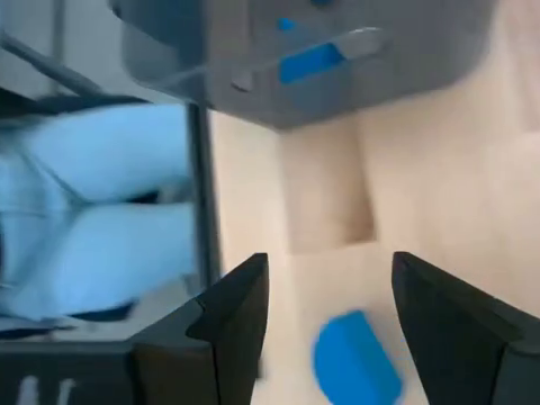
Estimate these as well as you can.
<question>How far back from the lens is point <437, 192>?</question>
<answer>~5.9 in.</answer>
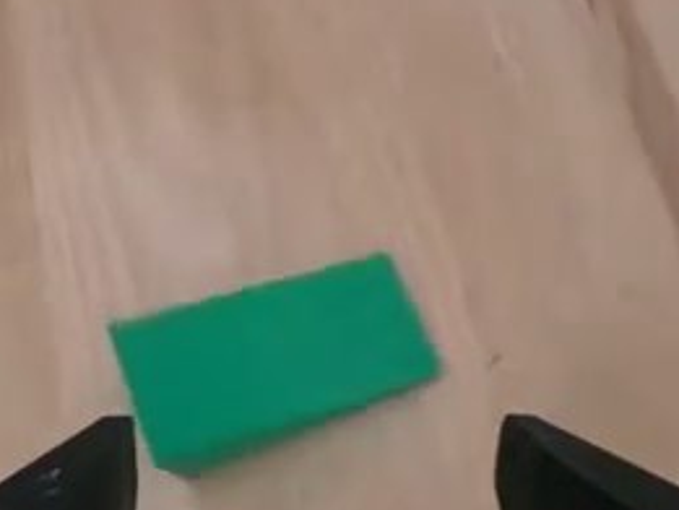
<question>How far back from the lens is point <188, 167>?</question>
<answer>~7.9 in.</answer>
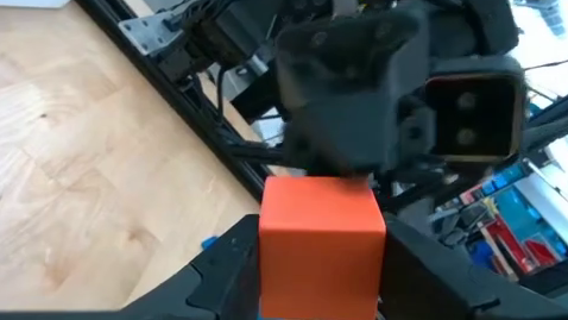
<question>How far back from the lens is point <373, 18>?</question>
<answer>~5.7 in.</answer>
